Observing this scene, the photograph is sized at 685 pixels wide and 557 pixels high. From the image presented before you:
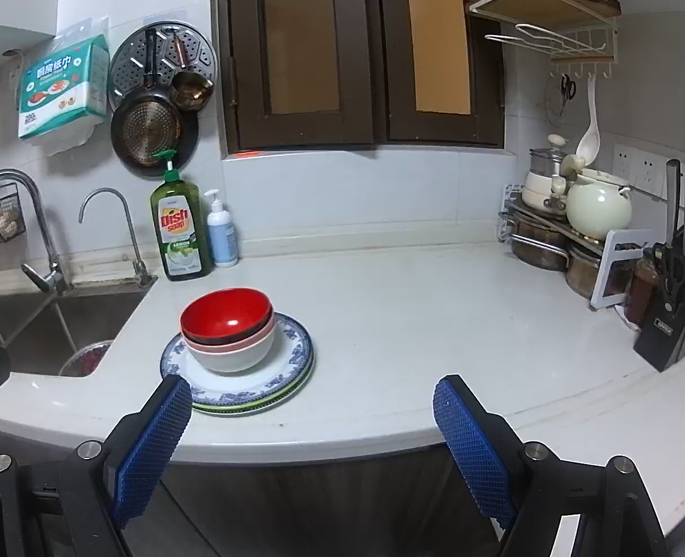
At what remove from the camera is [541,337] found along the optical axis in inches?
19.80

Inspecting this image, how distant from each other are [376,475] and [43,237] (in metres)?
0.901

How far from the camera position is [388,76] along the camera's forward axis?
75.4cm

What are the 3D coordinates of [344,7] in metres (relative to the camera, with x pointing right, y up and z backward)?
(0.019, 0.590, -0.593)

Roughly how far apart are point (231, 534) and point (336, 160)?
809 millimetres

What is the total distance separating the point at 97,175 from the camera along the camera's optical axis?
69.1 cm

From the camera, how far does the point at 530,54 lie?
68.2 centimetres

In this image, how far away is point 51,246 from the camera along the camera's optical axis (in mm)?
660

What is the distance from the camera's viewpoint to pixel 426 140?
83.7 centimetres

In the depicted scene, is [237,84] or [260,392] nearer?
[260,392]

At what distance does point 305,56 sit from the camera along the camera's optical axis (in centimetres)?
70.6

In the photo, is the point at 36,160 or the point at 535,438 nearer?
the point at 535,438

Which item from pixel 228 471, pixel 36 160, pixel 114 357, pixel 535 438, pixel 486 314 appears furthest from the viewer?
pixel 36 160

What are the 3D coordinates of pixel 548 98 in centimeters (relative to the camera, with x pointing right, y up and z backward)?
(54.5, 46.0, -70.6)

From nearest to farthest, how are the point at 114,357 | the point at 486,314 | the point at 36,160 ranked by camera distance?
the point at 114,357 → the point at 486,314 → the point at 36,160

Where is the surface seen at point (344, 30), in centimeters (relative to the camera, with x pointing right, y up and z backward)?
(1.6, 53.6, -62.0)

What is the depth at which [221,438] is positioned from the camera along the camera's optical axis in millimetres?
350

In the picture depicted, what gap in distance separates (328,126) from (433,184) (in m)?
0.292

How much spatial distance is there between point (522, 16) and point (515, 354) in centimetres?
72.0

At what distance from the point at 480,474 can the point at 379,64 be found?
2.869 feet

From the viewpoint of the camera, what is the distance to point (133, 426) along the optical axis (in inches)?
2.91

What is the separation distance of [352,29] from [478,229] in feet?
1.930

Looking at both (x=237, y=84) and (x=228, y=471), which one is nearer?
(x=228, y=471)
